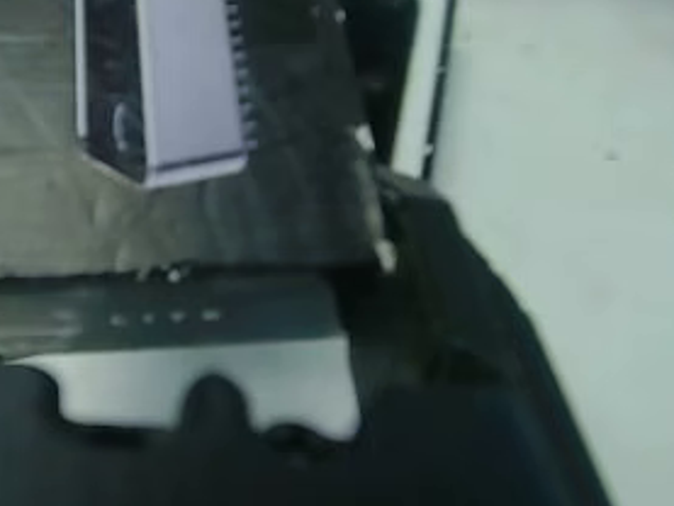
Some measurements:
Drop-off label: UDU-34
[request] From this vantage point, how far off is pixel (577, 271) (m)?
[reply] 0.220 metres
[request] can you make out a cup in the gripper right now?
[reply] No, there's no cup visible in the photo.
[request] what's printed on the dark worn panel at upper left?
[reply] It has a picture of a pale, upright, box-shaped device with a dark side.
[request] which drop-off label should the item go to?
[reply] UDU-34
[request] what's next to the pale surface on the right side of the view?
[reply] A dark, black-looking object with a slanted edge is next to it.
